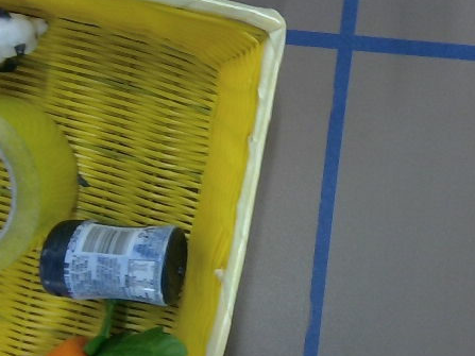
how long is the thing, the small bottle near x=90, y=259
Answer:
0.086 meters or so.
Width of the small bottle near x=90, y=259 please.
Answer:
About 0.043 meters, judging by the image.
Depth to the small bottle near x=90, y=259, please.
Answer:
I'd say 0.291 meters.
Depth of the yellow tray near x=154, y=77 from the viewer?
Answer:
Roughly 0.323 meters from the viewpoint.
